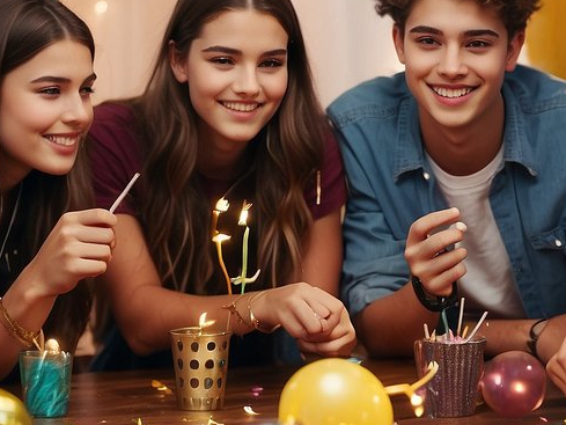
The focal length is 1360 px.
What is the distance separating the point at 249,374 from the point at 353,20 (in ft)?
7.40

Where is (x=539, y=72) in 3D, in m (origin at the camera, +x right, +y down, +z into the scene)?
(0.58, -0.31, 3.04)

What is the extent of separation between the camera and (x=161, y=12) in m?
4.45

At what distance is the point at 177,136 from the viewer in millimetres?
2796

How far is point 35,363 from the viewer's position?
2.12 m

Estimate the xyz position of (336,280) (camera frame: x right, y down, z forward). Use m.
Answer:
(0.11, 0.14, 2.84)

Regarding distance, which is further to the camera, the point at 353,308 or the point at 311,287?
the point at 353,308

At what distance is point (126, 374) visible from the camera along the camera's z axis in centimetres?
258

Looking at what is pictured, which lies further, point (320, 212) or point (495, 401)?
point (320, 212)

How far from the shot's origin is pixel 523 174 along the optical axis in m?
2.88

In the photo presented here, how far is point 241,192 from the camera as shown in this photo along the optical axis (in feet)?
9.45

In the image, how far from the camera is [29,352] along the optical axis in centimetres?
214

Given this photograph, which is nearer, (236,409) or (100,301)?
(236,409)

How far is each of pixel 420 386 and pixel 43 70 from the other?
3.04ft

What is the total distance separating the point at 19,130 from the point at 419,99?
2.72 ft

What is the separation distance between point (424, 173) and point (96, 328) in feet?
2.66

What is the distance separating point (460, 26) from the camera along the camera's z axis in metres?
2.74

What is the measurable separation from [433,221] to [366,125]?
29.6 inches

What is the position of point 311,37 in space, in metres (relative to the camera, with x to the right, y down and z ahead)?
(0.10, -0.58, 4.57)

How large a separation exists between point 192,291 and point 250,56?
49 cm

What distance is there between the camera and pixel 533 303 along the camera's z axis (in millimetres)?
2886
